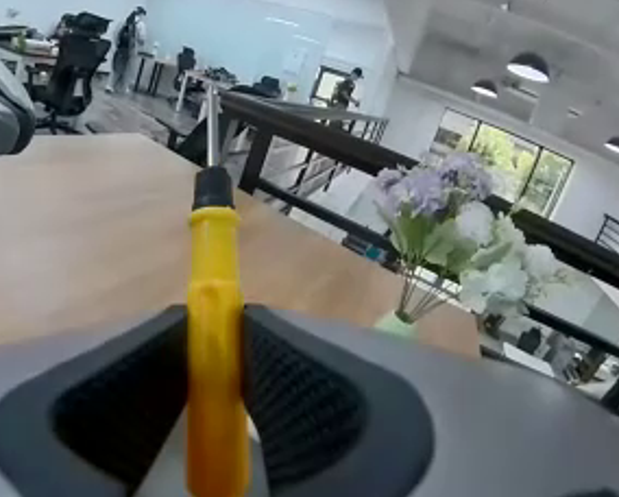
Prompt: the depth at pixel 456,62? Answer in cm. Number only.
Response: 530.9

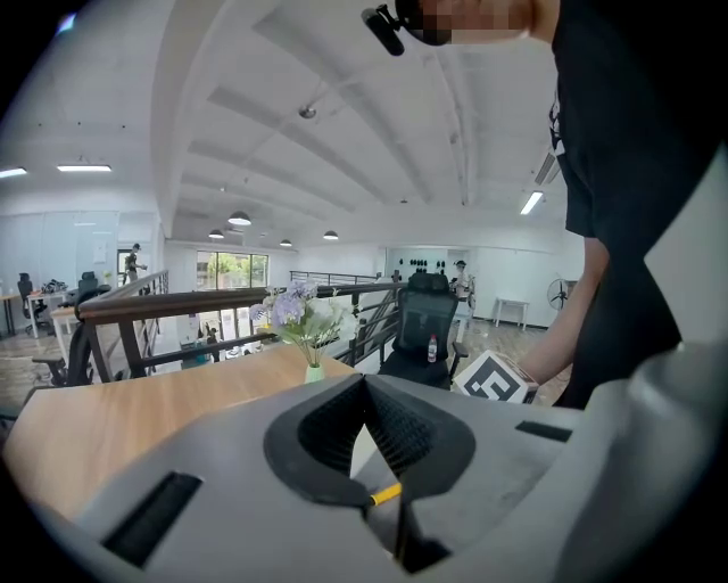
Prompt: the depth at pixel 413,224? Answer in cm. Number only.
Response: 489.7

